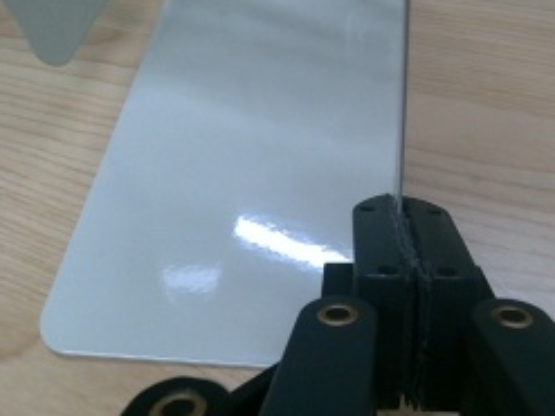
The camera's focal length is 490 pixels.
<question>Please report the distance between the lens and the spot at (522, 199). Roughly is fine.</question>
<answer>5in</answer>
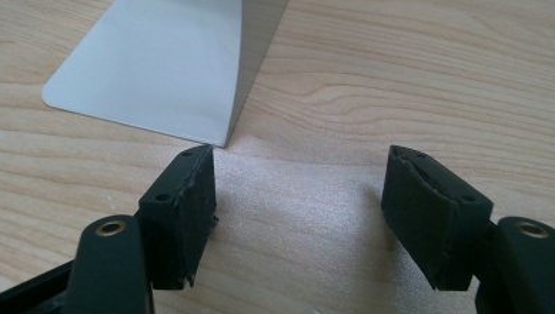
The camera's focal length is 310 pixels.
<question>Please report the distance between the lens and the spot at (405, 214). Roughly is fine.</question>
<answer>3in</answer>
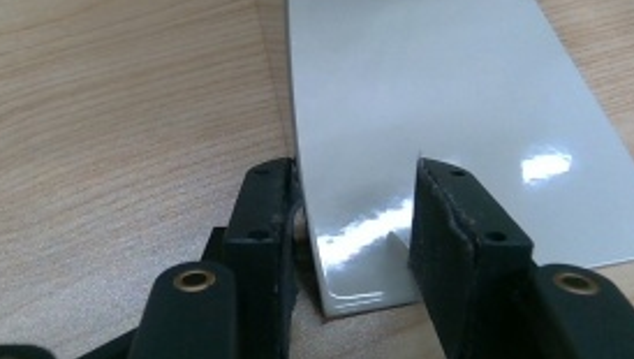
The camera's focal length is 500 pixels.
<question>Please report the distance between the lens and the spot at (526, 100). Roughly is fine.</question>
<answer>5in</answer>
